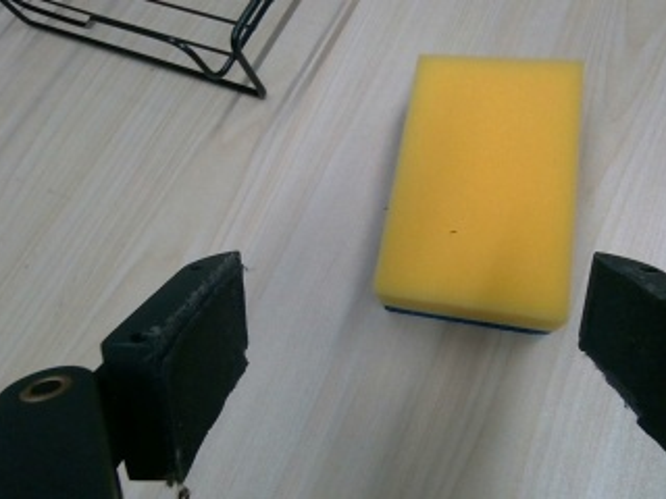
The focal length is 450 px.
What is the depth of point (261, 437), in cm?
18.9
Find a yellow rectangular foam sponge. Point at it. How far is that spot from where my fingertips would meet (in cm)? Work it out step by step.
Where the fingertips would meet: pixel (413, 279), depth ≈ 11.4 cm
Yellow rectangular foam sponge: pixel (477, 242), depth ≈ 16.6 cm
Forward = object depth - fingertip depth = 16.6 - 11.4 = 5.2 cm
Right of the fingertips ≈ 2.8 cm
Down from the fingertips ≈ -1.0 cm
Distance = √(forward² + right² + down²) = √(5.2² + 2.8² + (-1.0)²) = 6.0 cm
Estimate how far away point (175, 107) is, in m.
0.26
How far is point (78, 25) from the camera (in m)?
0.29
